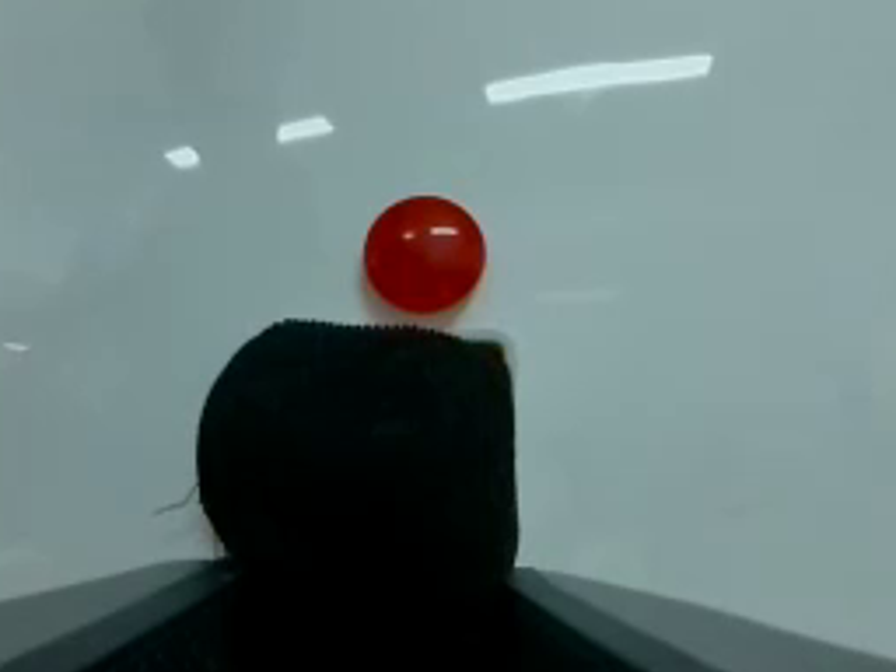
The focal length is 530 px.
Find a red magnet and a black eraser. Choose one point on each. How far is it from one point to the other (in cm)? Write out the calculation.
Red magnet: pixel (421, 253), depth ≈ 12.4 cm
Black eraser: pixel (355, 547), depth ≈ 8.9 cm
Difference across the image ≈ 5.7 cm
Depth difference = 12.4 - 8.9 = 3.5 cm
Straight-line distance = √(difference across the image² + depth difference²) = √(5.7² + 3.5²) = 6.7 cm
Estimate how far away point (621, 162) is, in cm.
13.0
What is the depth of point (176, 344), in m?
0.138
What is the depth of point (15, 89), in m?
0.166
